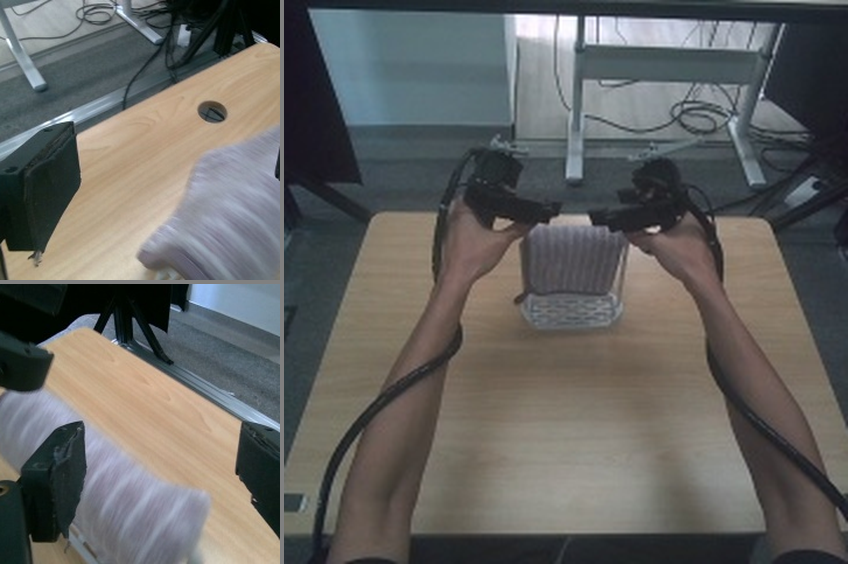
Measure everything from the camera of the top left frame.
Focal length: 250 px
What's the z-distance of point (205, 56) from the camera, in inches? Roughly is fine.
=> About 61 inches.
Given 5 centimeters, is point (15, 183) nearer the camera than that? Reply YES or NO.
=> NO.
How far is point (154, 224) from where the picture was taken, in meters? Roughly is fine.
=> About 0.30 meters.
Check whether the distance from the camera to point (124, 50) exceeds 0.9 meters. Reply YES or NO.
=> YES.
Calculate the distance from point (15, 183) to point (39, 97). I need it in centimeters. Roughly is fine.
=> About 136 centimeters.
